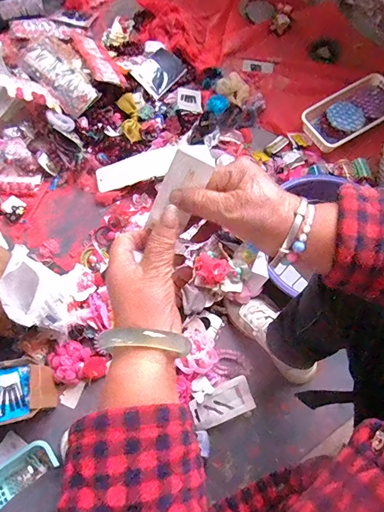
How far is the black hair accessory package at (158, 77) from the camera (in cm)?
100.8
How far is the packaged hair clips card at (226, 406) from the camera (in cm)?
70.8
